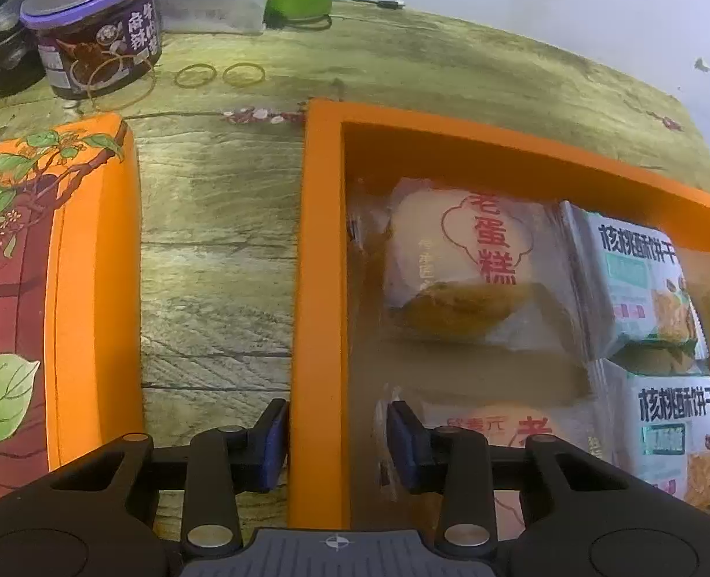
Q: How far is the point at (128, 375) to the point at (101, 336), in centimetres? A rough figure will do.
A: Approximately 2 centimetres
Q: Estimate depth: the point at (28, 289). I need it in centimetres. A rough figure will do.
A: Approximately 15 centimetres
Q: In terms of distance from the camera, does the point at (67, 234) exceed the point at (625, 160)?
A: No
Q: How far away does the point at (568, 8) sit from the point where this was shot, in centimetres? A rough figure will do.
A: Approximately 34 centimetres
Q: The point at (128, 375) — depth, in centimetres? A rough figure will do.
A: Approximately 16 centimetres
